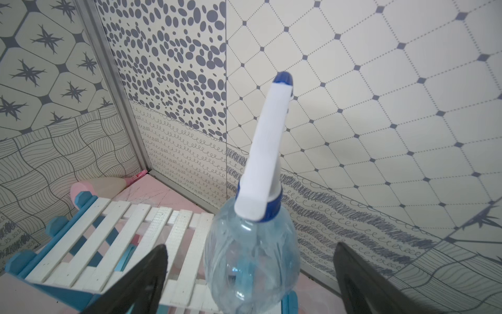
The bottle seen at (x=251, y=253) — depth? A rough figure will do. Answer in a sentence. From the viewpoint of this photo, the bottle seen at (x=251, y=253) is 12 cm away.
Is the robot's tool lined up with the bottle seen at (x=251, y=253), allowing 5 cm of error? True or false? true
